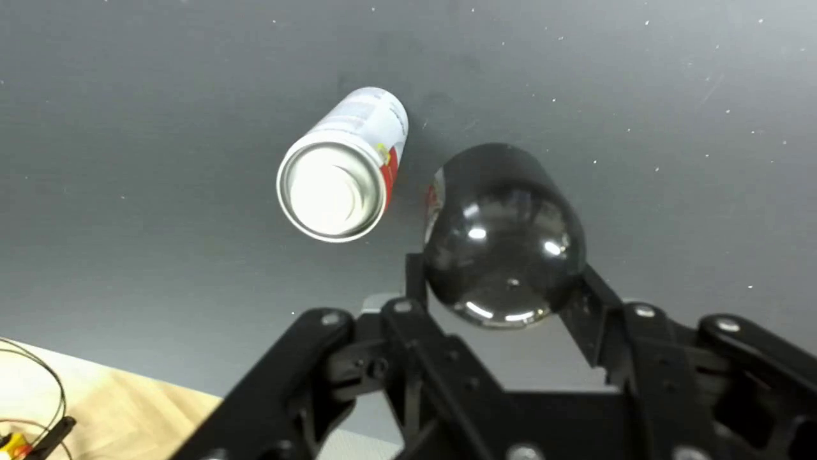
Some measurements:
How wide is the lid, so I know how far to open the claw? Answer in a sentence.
It's about 4.9 cm across.

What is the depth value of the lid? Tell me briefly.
Estimated at 13.6 cm.

